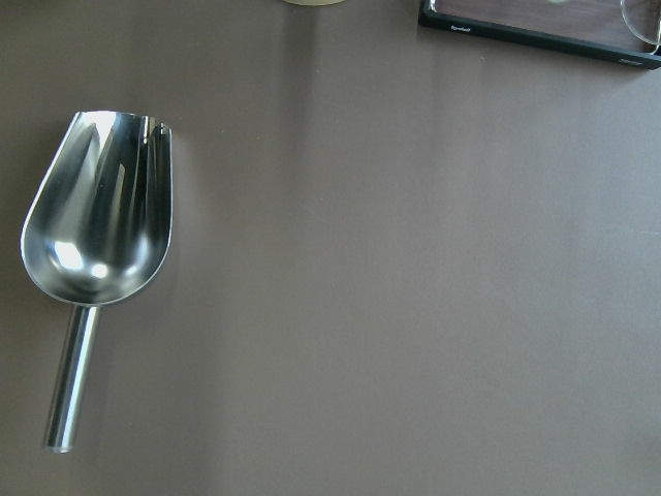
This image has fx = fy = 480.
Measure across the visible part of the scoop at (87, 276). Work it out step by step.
Physical span ≈ 7.8 cm
Endpoints: (20, 246), (129, 296)
Span in pixels = √((129 - 20)² + (296 - 246)²) = 120 px
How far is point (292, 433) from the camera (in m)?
0.372
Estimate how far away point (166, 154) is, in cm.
36.2
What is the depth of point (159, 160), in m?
0.361
